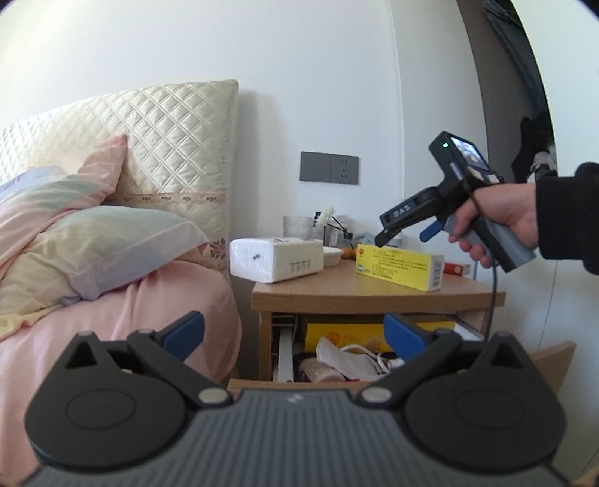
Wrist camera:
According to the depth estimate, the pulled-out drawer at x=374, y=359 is 391 millimeters from the camera.
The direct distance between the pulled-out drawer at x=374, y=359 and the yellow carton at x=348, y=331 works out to 63 millimeters.
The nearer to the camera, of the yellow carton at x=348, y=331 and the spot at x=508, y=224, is the spot at x=508, y=224.
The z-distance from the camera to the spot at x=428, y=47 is 722 millimeters.
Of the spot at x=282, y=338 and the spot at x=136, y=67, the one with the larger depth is the spot at x=136, y=67.
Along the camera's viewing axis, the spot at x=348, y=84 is 757 millimeters out.
